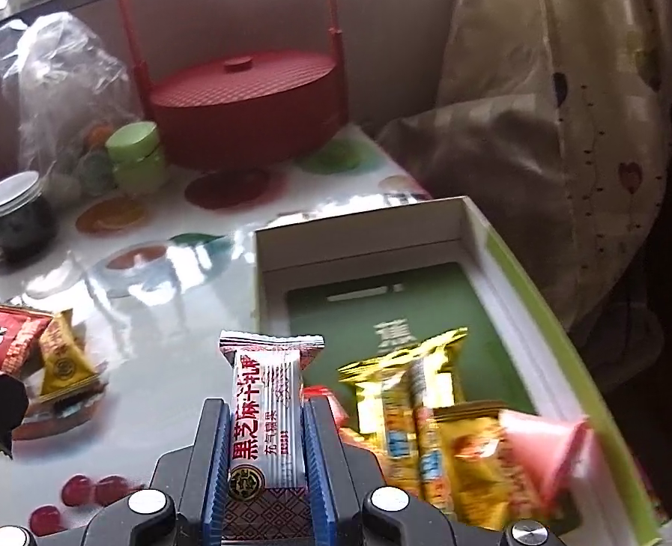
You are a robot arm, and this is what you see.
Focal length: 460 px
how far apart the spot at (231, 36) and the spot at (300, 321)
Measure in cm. Close to 47.1 centimeters.
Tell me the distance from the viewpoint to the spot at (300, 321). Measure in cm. 27.6 centimeters, roughly.
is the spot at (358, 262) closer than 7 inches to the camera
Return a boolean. false
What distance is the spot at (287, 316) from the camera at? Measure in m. The camera is 0.280 meters from the spot at (287, 316).
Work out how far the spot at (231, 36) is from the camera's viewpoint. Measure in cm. Estimated at 56.2 centimeters.
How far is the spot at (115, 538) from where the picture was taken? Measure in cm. 6.0 centimeters or so.
